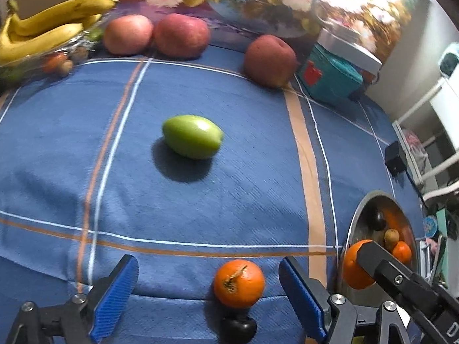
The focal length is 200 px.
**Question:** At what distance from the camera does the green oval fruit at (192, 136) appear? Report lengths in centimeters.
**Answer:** 15.3 cm or so.

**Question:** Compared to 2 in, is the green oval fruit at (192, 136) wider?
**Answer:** No

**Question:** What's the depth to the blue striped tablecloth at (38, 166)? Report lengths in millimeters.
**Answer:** The blue striped tablecloth at (38, 166) sits about 141 mm away.

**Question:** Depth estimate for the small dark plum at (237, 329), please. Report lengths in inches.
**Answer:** It's about 4.8 in away.

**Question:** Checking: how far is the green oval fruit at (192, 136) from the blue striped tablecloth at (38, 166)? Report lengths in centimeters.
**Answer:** They're about 15.1 cm apart.

